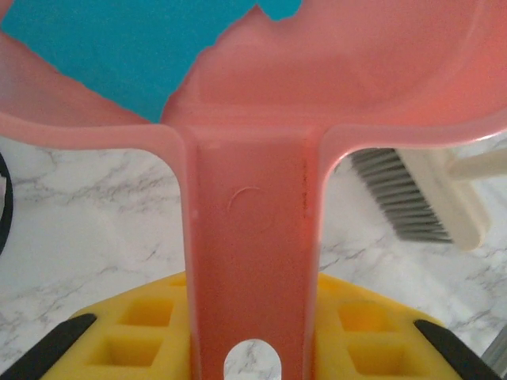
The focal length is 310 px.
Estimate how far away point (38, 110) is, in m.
0.07
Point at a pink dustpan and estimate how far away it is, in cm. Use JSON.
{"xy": [349, 75], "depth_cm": 8.5}
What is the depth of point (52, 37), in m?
0.08
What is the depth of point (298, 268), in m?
0.06
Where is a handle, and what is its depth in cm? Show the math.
Location: (486, 165)
Edges: (476, 155), (480, 178)
Span in pixels = √((480 − 476)² + (178 − 155)²) = 23 px
Actual span ≈ 1.8 cm
Distance from the camera = focal length × actual span / span in pixels = 310 × 1.8 / 23 = 24.3 cm
